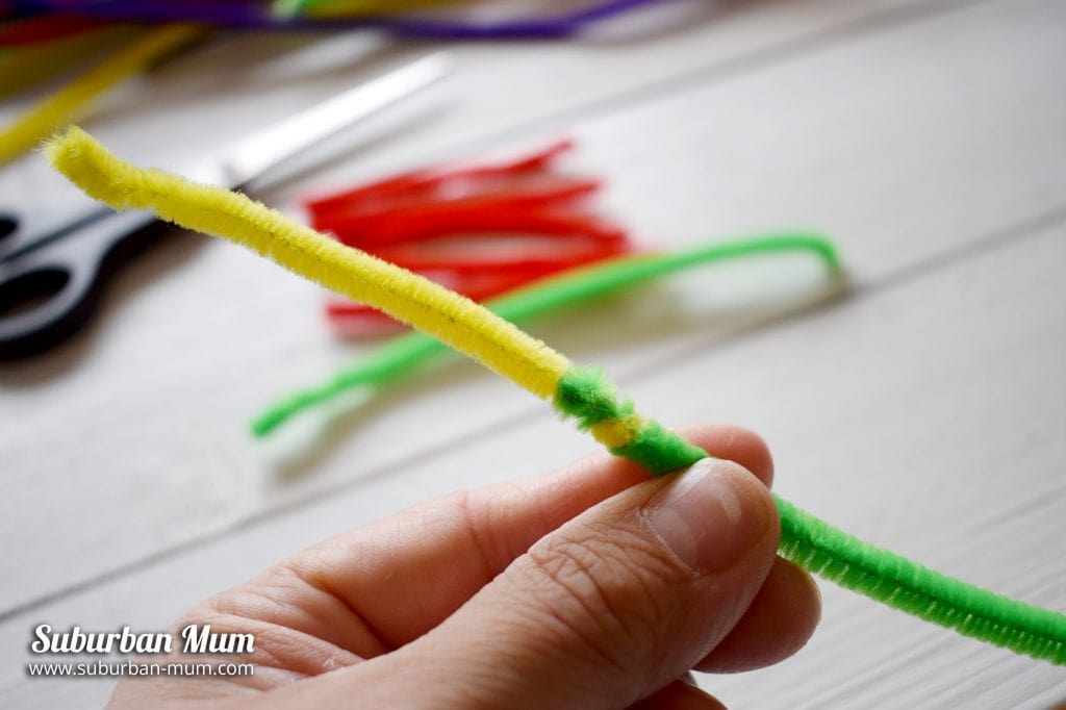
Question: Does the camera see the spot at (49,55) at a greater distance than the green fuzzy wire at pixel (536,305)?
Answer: Yes.

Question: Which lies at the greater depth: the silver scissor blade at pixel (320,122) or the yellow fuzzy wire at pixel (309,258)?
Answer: The silver scissor blade.

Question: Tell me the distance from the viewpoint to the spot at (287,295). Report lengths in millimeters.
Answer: 275 mm.

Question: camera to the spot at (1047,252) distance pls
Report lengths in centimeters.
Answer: 26.2 cm.

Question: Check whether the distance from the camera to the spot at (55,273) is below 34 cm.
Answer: Yes.

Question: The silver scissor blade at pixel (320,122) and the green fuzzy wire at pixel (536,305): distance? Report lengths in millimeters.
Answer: 77 mm.

